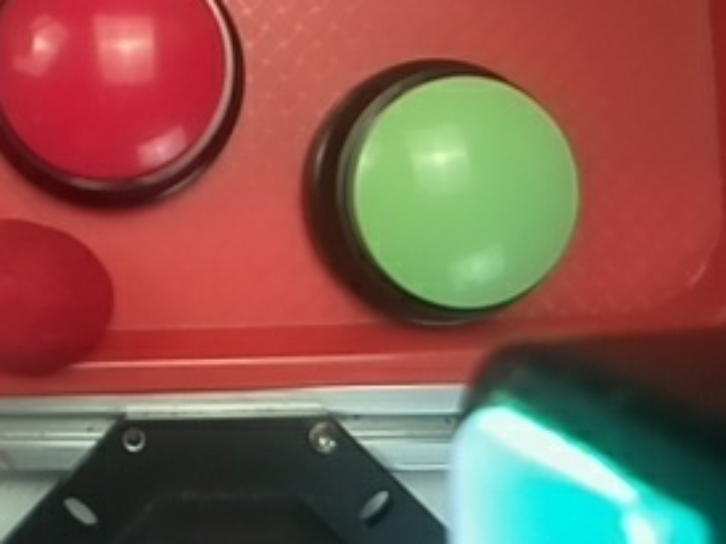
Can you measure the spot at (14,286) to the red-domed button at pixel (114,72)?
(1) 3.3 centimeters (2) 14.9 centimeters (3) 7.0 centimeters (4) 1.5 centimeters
3
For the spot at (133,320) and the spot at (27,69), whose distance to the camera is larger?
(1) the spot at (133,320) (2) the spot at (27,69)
1
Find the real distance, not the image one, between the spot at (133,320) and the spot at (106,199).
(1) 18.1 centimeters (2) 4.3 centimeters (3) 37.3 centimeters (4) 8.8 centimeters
2
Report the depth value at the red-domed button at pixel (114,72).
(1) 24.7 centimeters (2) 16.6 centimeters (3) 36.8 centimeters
1
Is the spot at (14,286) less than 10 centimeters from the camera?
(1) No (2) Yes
1
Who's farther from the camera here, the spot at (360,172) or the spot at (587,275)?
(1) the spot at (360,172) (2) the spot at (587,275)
2
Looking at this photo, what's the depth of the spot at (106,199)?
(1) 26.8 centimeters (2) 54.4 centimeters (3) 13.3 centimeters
1
